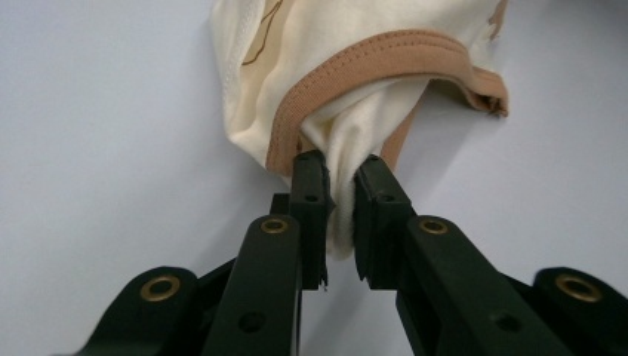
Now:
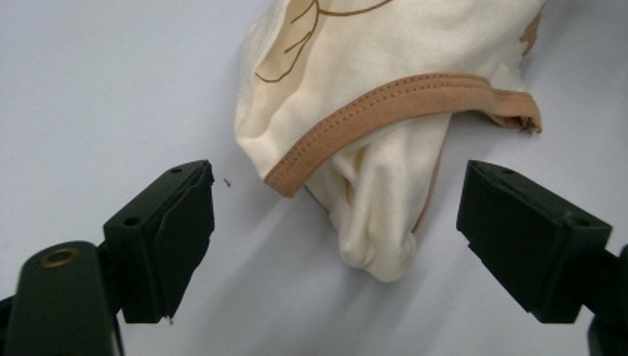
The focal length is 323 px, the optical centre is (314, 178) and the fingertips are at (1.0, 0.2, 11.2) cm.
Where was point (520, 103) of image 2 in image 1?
[491, 82]
